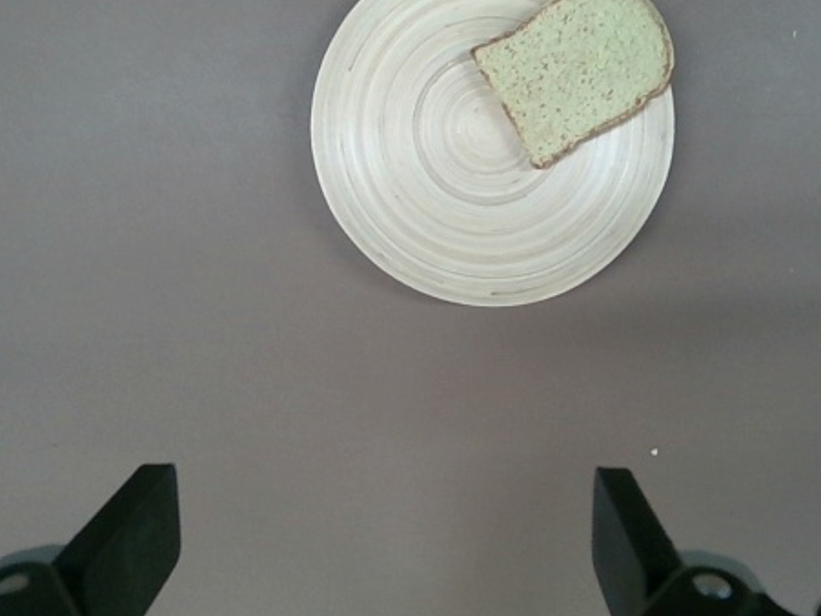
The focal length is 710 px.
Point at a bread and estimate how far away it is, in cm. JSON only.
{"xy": [588, 61], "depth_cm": 56.8}
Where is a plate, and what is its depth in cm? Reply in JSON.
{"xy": [430, 181], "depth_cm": 62.6}
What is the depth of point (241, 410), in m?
0.673
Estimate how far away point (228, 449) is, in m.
0.679
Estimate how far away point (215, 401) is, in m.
0.673
